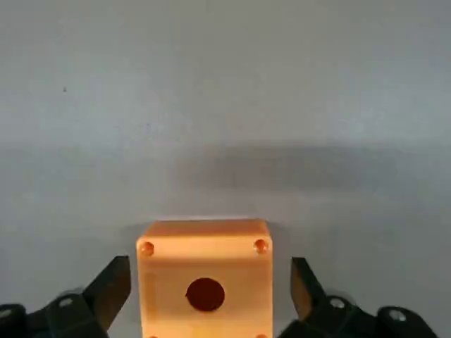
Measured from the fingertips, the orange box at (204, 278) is 1 cm away.
